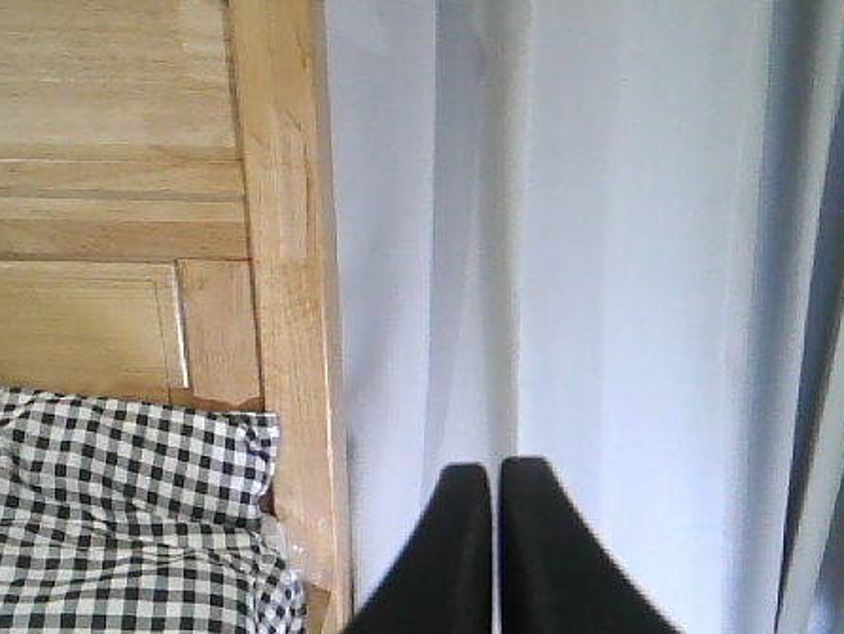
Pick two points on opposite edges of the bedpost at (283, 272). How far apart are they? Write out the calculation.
Real size ≈ 7.0 cm
Edge pixels: (251, 274), (335, 269)
Size in the image = √((335 - 251)² + (274 - 269)²) = 84 px
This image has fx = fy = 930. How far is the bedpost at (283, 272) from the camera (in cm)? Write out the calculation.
Distance = focal length · real size / size in the image = 930 · 7.0 / 84 = 77.5 cm
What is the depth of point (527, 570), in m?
0.091
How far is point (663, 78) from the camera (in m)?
0.855
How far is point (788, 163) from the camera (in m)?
0.958
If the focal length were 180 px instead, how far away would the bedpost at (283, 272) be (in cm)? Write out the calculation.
Distance = focal length · real size / size in the image = 180 · 7.0 / 84 = 15.0 cm
